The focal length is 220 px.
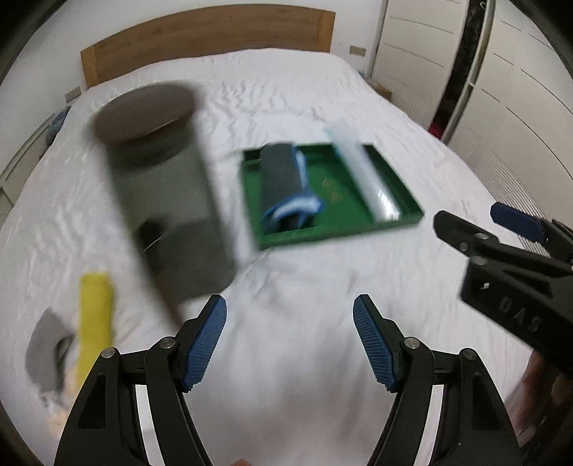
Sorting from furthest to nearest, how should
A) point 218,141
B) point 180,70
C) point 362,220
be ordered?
point 180,70, point 218,141, point 362,220

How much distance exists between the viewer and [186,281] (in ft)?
0.699

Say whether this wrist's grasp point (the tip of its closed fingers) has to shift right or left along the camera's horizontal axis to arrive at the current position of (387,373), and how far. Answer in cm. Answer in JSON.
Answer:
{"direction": "right", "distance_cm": 3.9}

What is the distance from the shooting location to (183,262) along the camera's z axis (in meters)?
0.196

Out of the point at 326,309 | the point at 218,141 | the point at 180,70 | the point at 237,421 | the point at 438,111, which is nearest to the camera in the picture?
the point at 237,421

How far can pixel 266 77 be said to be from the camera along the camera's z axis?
75.2 cm

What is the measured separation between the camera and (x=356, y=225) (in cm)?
31.6

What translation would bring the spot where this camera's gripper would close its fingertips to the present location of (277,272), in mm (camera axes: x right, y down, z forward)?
(-8, 7, 165)

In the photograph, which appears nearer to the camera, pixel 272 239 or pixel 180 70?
pixel 272 239

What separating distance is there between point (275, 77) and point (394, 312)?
0.955 metres

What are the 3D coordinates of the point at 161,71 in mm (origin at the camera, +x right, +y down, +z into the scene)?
(-633, -880, 741)

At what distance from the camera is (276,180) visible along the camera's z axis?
1.038 ft

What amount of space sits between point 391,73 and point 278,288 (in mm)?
1880

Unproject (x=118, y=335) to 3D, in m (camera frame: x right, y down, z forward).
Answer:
(-0.235, 0.132, 0.226)

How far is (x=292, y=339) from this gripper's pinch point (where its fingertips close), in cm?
14.8

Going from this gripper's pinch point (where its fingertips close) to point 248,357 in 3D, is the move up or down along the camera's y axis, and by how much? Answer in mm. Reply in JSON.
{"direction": "down", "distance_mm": 104}

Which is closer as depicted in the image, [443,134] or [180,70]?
[180,70]

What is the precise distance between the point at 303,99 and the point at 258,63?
1.576ft

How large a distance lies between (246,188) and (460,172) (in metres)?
0.623

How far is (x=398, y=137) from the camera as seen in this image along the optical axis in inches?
21.12

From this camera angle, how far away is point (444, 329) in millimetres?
246

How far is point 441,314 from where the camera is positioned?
0.849 ft

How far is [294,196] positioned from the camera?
0.298 metres

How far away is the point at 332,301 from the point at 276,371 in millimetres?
115

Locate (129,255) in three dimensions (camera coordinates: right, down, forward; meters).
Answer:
(-0.245, 0.021, 0.286)

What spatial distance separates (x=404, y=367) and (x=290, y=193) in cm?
26.8

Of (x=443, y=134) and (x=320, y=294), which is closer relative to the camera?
(x=320, y=294)
